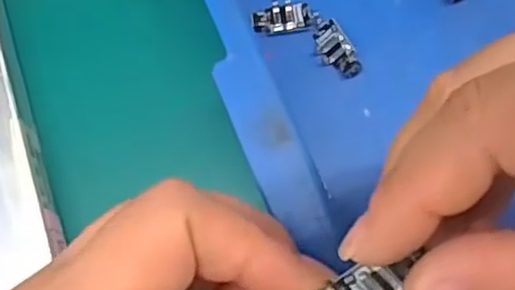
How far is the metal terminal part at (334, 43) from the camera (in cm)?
27.2
